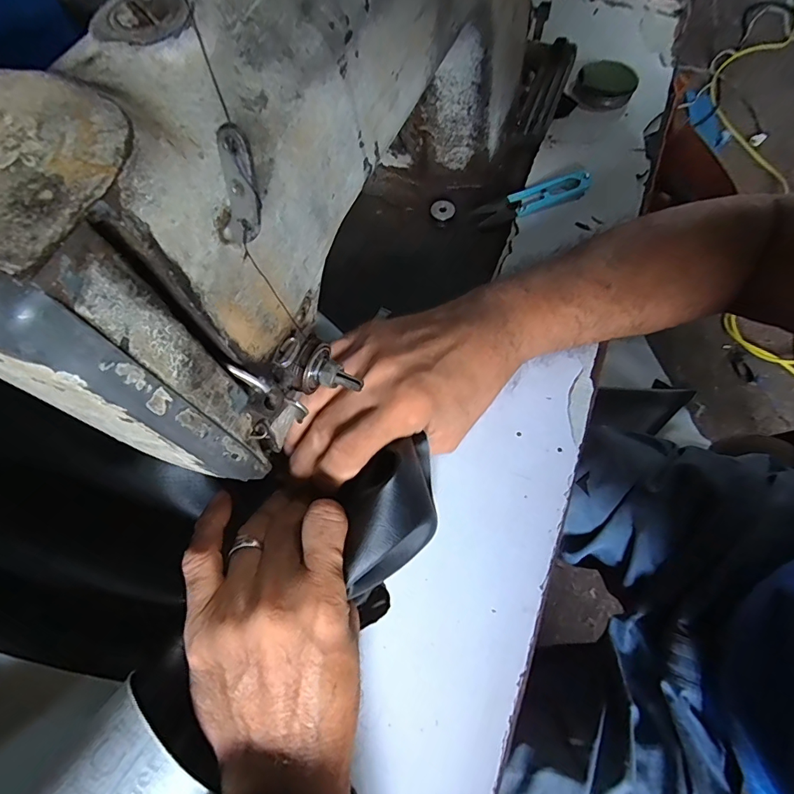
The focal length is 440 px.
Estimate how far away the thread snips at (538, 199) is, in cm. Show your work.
Edge pixels: (474, 218), (590, 179)
Real size ≈ 10.3 cm
Apparent size = √((590 - 474)² + (218 - 179)²) = 122 px
Depth = focal length × real size / apparent size = 440 × 10.3 / 122 = 37.1 cm
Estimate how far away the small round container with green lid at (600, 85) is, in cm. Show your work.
Edge pixels: (569, 88), (636, 88)
Real size ≈ 6.4 cm
Apparent size = 636 - 569 = 67 px
Depth = focal length × real size / apparent size = 440 × 6.4 / 67 = 42.0 cm
